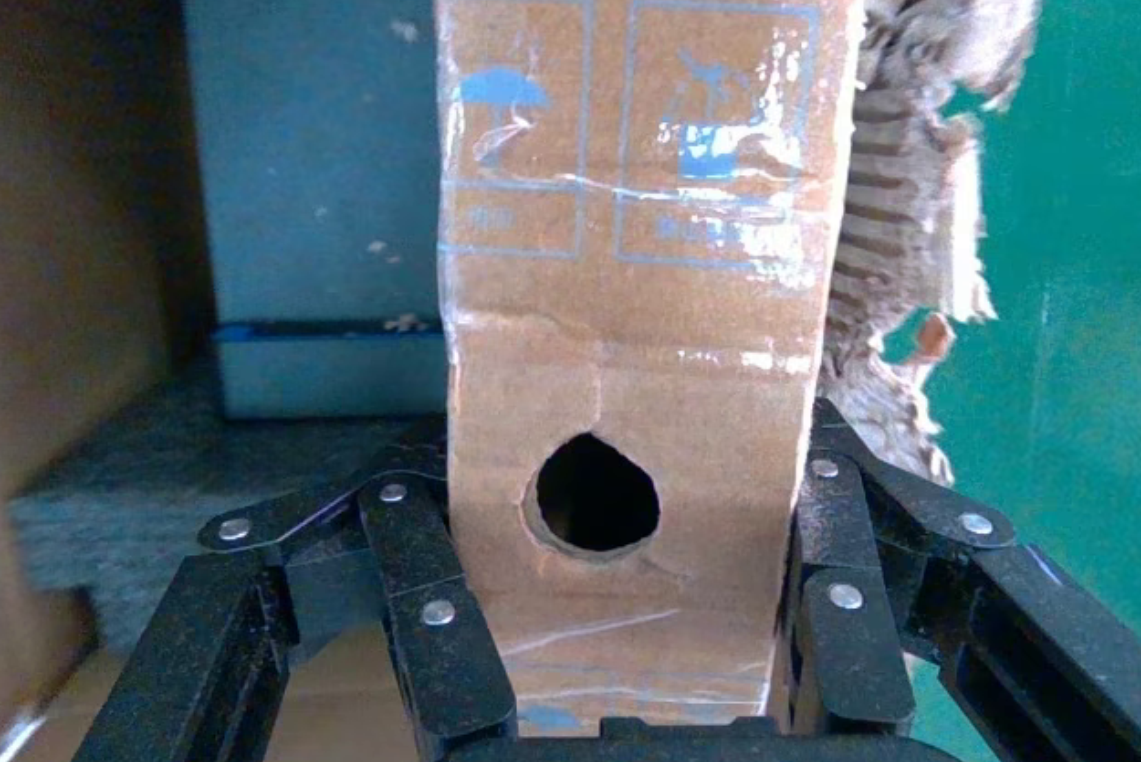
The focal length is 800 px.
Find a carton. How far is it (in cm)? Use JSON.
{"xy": [650, 31], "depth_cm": 9.4}
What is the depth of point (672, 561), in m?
0.114
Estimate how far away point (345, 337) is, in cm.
33.7
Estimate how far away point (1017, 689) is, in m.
0.093
